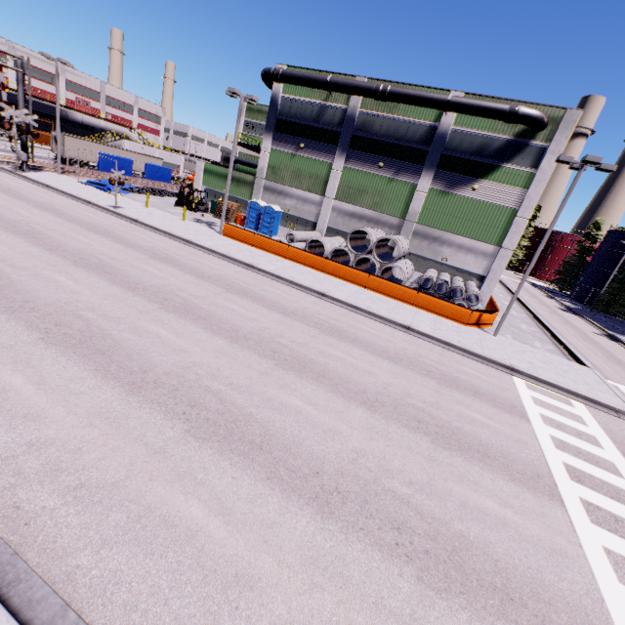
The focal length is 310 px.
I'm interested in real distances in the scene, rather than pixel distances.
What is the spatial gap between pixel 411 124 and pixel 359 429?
2692 cm

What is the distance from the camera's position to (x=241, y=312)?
513 inches

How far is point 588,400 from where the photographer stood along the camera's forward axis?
13.8 m

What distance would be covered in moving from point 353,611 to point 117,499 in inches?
156

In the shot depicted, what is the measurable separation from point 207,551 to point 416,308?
18.0m

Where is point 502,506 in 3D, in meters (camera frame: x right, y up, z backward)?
(4.27, -4.35, -7.02)

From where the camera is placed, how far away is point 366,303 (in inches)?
715

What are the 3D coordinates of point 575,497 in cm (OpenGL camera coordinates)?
(668, -470, -793)

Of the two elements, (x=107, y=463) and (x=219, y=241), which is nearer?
(x=107, y=463)

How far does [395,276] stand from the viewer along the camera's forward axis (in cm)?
2917

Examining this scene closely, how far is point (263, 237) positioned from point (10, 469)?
20279mm

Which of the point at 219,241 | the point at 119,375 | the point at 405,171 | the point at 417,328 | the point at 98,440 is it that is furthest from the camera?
the point at 405,171

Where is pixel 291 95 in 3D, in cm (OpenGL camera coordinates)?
(-197, 2044, -2939)

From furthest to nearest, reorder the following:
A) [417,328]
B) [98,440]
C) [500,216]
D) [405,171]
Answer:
[405,171] > [500,216] > [417,328] > [98,440]

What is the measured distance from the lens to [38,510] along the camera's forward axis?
4590 millimetres

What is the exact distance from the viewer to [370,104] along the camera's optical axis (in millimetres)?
26906

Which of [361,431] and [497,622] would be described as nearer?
[497,622]

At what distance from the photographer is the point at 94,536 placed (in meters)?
4.47

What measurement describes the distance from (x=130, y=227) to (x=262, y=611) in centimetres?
2260

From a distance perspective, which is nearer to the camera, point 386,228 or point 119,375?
point 119,375

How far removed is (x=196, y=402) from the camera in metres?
7.48

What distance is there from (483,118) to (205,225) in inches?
953

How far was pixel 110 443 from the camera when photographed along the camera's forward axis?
5887mm
